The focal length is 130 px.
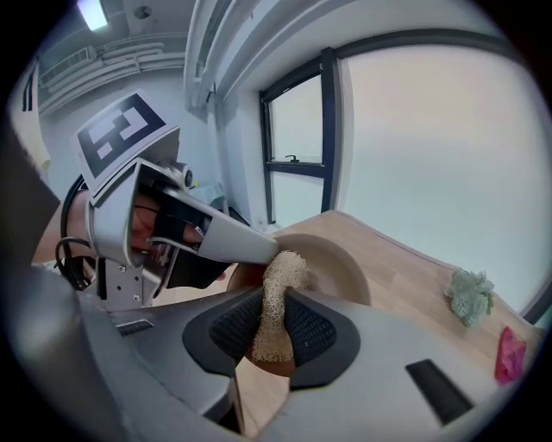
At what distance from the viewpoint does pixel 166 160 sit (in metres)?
0.08

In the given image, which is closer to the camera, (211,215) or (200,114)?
(211,215)

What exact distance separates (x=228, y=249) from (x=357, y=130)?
0.95 m

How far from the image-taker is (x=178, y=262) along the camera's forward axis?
88 millimetres

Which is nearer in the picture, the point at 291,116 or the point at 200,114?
the point at 291,116

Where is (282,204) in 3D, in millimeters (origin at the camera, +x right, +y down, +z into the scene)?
(73, -193, 1522)

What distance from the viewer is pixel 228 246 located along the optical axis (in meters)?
0.09

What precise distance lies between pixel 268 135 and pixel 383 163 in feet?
3.82

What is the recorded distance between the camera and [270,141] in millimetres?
1324

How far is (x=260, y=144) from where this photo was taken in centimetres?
134.0

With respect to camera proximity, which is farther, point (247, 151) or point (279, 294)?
point (247, 151)

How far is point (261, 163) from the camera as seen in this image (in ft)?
4.73

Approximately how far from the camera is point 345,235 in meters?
0.43

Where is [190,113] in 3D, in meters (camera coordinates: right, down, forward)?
(-1.318, -1.638, 1.432)

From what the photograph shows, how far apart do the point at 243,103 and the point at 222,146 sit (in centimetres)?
78.4

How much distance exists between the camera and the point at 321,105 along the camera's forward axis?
716 millimetres

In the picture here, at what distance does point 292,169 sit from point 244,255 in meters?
1.18

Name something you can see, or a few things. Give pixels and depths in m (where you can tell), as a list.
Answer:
- squashy beige loofah scrubber (279, 281): 0.106 m
- small tan wooden bowl (336, 260)
